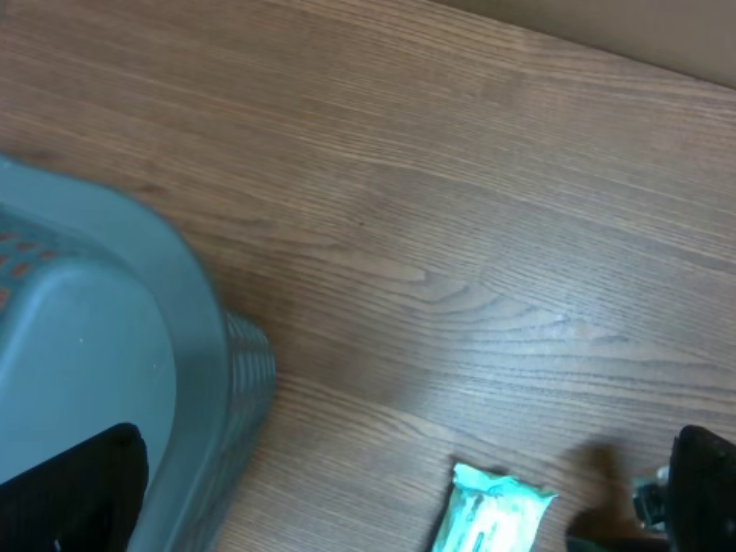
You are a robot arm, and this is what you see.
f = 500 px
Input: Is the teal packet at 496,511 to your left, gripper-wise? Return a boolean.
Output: False
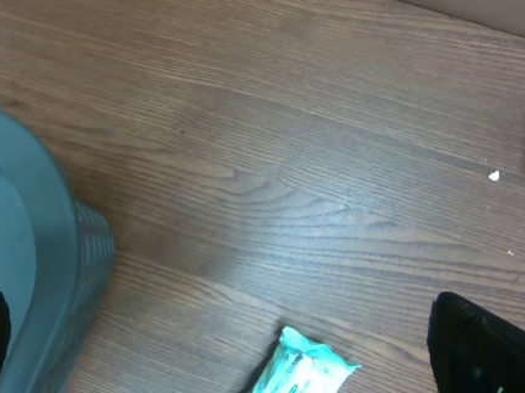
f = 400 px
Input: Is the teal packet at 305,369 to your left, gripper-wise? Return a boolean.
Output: False
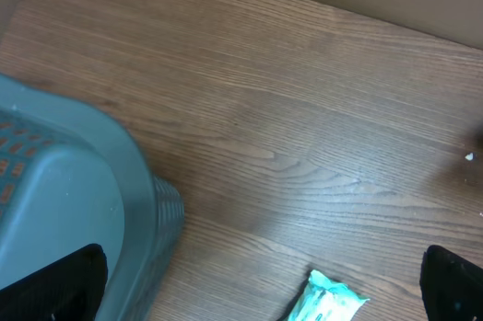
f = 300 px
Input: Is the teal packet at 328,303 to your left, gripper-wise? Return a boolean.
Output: False
